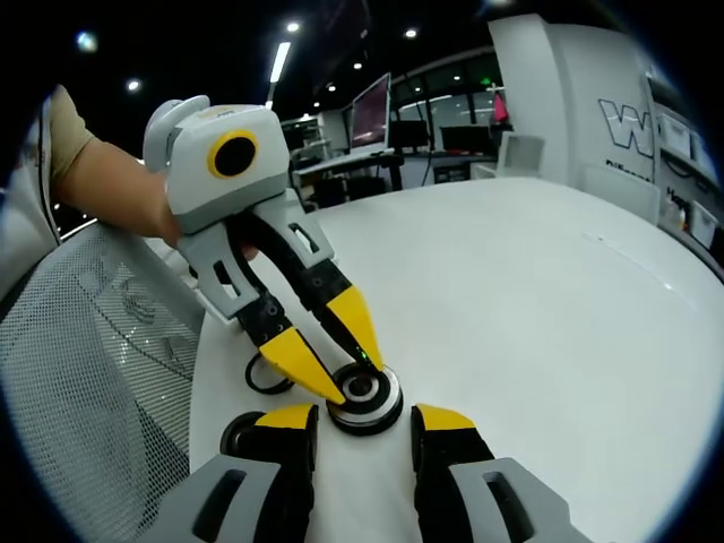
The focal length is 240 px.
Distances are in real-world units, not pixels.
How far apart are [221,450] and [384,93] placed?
29.41 inches

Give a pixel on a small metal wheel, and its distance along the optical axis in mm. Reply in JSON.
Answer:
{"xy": [364, 395], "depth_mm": 116}

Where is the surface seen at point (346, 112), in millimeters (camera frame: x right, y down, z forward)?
(-361, -3421, 3780)

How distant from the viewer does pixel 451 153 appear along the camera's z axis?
1.815m

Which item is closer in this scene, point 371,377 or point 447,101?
point 371,377

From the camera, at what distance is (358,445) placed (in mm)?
109

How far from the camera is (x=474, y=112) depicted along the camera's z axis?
2.283m

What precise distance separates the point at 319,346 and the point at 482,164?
2049 mm

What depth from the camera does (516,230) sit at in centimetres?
31.1

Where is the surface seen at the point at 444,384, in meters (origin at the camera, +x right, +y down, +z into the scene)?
(0.049, 0.061, 0.134)

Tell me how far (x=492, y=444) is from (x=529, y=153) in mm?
1947

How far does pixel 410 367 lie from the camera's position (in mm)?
150

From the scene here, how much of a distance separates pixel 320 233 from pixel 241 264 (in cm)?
5.2

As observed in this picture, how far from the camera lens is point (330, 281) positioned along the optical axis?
13.0 cm

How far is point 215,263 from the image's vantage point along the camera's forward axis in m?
0.112

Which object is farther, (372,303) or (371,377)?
(372,303)

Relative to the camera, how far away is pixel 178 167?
0.077m

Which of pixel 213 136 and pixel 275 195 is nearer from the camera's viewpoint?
pixel 213 136
